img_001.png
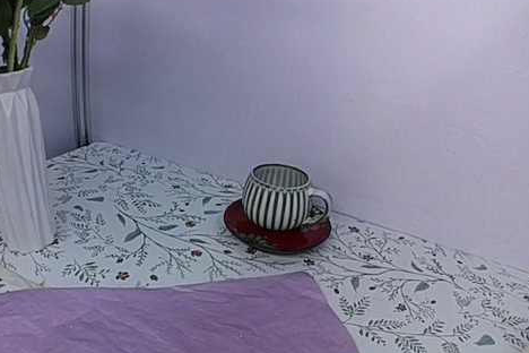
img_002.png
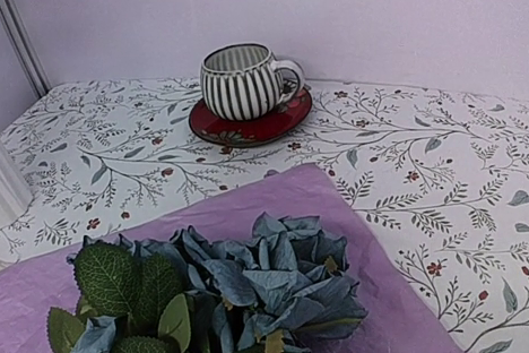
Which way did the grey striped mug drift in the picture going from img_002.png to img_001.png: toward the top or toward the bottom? toward the bottom
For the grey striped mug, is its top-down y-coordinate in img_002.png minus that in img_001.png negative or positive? negative
